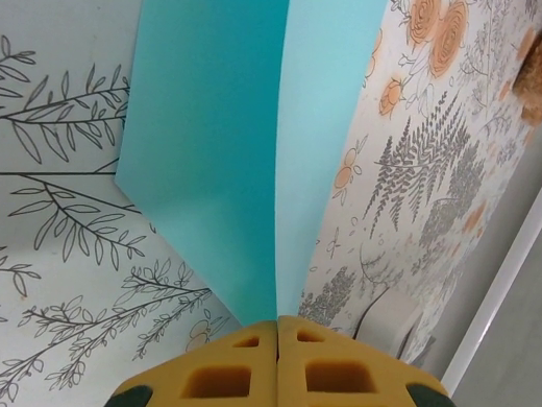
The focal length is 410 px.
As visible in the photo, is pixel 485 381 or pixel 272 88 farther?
pixel 485 381

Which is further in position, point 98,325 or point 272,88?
point 98,325

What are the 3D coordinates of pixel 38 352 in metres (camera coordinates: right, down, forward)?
(-0.060, 0.038, 0.106)

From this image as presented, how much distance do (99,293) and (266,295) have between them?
0.049 metres

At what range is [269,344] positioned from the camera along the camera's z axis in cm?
7.9

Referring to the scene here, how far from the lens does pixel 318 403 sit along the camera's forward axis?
0.060 metres

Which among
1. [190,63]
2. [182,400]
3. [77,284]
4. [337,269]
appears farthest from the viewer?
[337,269]

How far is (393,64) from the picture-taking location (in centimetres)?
17.9

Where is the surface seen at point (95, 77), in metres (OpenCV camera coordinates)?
(-0.037, -0.026, 0.085)

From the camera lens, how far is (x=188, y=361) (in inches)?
2.86

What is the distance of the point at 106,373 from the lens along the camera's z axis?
12.9cm

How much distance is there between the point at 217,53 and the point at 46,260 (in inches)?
2.44

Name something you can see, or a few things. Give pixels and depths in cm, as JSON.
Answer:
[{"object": "thin light-blue paper sheet", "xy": [222, 143], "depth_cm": 8.4}]

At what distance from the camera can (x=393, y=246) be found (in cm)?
29.9

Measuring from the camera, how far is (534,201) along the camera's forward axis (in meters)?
0.643

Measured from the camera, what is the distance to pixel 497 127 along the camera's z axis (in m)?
0.393

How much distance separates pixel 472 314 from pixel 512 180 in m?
0.238

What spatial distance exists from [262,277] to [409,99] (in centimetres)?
15.3
